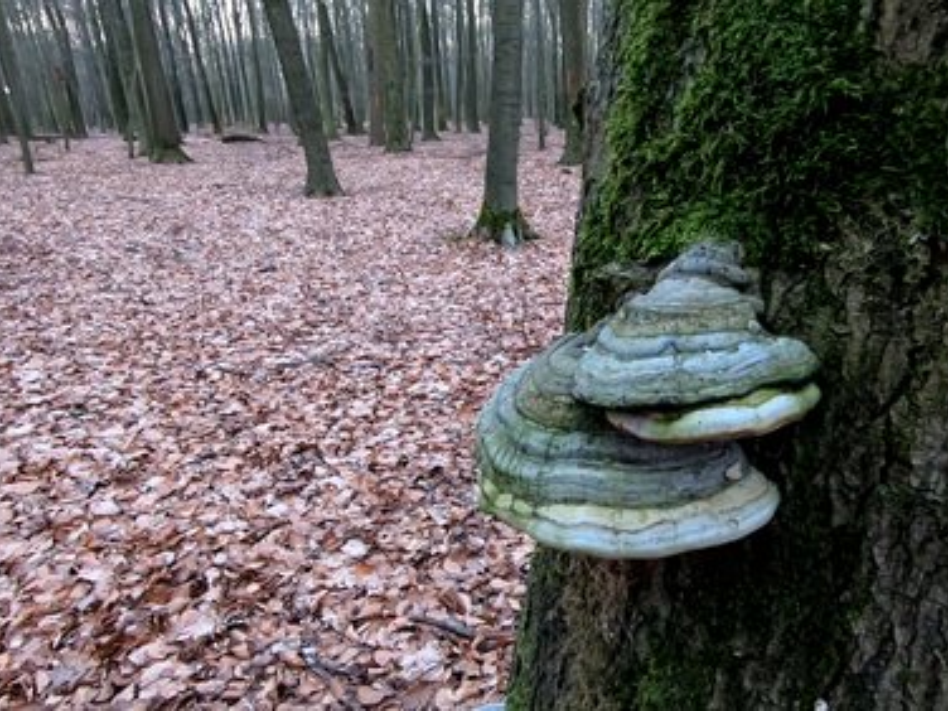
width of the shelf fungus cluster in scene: 20 cm.
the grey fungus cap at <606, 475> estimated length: 19 cm.
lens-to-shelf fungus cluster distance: 59 cm.
